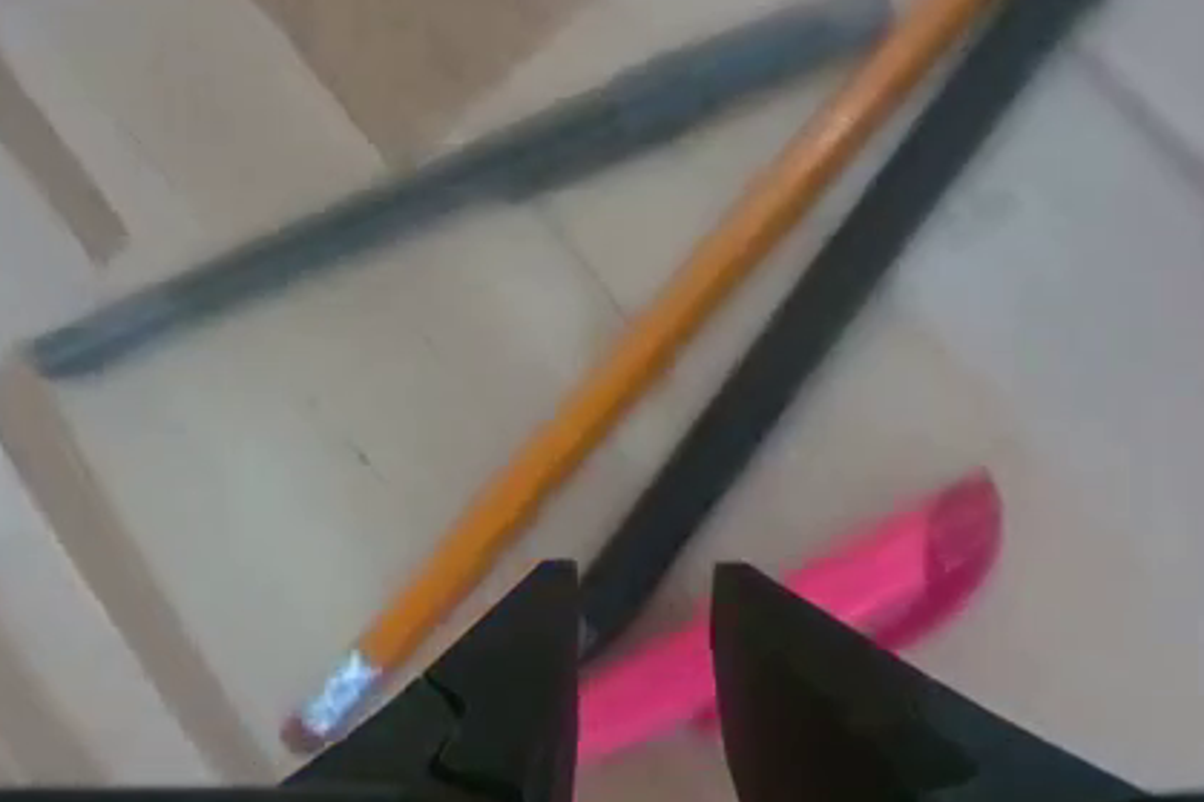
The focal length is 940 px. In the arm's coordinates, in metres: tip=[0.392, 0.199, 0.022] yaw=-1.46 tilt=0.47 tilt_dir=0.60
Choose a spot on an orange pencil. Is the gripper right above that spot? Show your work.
Orange pencil: pixel (705, 283)
Where the gripper would land: (669, 575)
Error right in the image ≈ 0.006 m
Error up in the image ≈ 0.043 m
Image right, in the arm's axes = (cos(yaw), sin(yaw)) = (cos(-1.46), sin(-1.46)) = (0.111, -0.994)
Image up, in the arm's axes = (-sin(yaw), cos(yaw)) = (0.994, 0.111)
Move = error right × image right + error up × image up = 0.006 × (0.111, -0.994) + 0.043 × (0.994, 0.111) = (0.043, -0.001) m
Goal = tip + move = (0.392, 0.199) + (0.043, -0.001) = (0.435, 0.198) m
Distance to move = √(0.043² + (-0.001)²) = 0.043 m
Lined up (within 0.02 m)? 0.043 ≥ 0.02, so no
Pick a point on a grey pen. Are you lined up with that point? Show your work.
Grey pen: pixel (472, 168)
Where the gripper would land: (669, 575)
Error right in the image ≈ -0.031 m
Error up in the image ≈ 0.064 m
Image right, in the arm's axes = (cos(yaw), sin(yaw)) = (cos(-1.46), sin(-1.46)) = (0.111, -0.994)
Image up, in the arm's axes = (-sin(yaw), cos(yaw)) = (0.994, 0.111)
Move = error right × image right + error up × image up = -0.031 × (0.111, -0.994) + 0.064 × (0.994, 0.111) = (0.060, 0.038) m
Goal = tip + move = (0.392, 0.199) + (0.060, 0.038) = (0.452, 0.237) m
Distance to move = √(0.060² + 0.038²) = 0.071 m
Lined up (within 0.02 m)? 0.071 ≥ 0.02, so no
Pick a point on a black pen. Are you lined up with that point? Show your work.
Black pen: pixel (837, 291)
Where the gripper would land: (669, 575)
Error right in the image ≈ 0.025 m
Error up in the image ≈ 0.041 m
Image right, in the arm's axes = (cos(yaw), sin(yaw)) = (cos(-1.46), sin(-1.46)) = (0.111, -0.994)
Image up, in the arm's axes = (-sin(yaw), cos(yaw)) = (0.994, 0.111)
Move = error right × image right + error up × image up = 0.025 × (0.111, -0.994) + 0.041 × (0.994, 0.111) = (0.044, -0.020) m
Goal = tip + move = (0.392, 0.199) + (0.044, -0.020) = (0.436, 0.179) m
Distance to move = √(0.044² + (-0.020)²) = 0.048 m
Lined up (within 0.02 m)? 0.048 ≥ 0.02, so no
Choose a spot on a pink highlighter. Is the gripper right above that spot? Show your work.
Pink highlighter: pixel (866, 579)
Where the gripper would land: (669, 575)
Error right in the image ≈ 0.027 m
Error up in the image ≈ 0.000 m
Image right, in the arm's axes = (cos(yaw), sin(yaw)) = (cos(-1.46), sin(-1.46)) = (0.111, -0.994)
Image up, in the arm's axes = (-sin(yaw), cos(yaw)) = (0.994, 0.111)
Move = error right × image right + error up × image up = 0.027 × (0.111, -0.994) + 0.000 × (0.994, 0.111) = (0.003, -0.027) m
Goal = tip + move = (0.392, 0.199) + (0.003, -0.027) = (0.395, 0.172) m
Distance to move = √(0.003² + (-0.027)²) = 0.027 m
Lined up (within 0.02 m)? 0.027 ≥ 0.02, so no
